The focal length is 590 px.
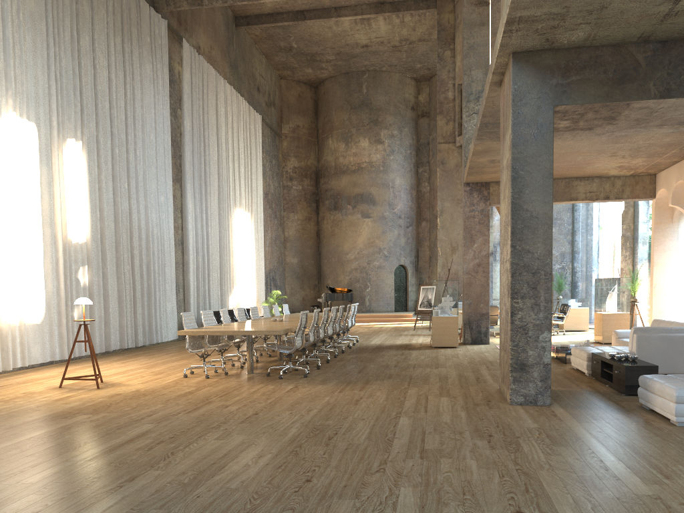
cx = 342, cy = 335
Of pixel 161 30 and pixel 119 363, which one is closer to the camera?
pixel 119 363

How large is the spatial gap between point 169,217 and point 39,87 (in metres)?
5.46

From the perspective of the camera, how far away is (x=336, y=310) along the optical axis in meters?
12.0

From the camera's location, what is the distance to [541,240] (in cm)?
643

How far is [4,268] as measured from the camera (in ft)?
32.1

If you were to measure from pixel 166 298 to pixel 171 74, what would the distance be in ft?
20.9

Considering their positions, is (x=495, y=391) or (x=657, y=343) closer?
(x=495, y=391)

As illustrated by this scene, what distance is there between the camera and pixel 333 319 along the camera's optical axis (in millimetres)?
11986

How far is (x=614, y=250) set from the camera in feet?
102

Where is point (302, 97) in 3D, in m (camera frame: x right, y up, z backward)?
(-1.94, 11.63, -28.67)

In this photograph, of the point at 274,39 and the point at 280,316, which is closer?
the point at 280,316

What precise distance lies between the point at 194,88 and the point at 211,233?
4.33 metres

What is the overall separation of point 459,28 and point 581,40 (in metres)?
15.8

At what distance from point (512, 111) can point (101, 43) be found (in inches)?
406

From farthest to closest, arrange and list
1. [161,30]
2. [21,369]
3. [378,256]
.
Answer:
[378,256], [161,30], [21,369]

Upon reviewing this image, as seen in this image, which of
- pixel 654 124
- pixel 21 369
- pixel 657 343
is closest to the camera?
pixel 654 124

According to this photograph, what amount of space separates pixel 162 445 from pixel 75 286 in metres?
8.03

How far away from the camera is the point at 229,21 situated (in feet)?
69.4

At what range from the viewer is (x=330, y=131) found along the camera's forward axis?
2819 cm

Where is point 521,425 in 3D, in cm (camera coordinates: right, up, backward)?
(171, -86, -559)

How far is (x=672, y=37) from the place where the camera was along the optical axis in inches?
237

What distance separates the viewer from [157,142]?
1522 centimetres

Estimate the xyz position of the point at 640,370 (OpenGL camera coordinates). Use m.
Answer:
(3.56, -0.41, -7.00)
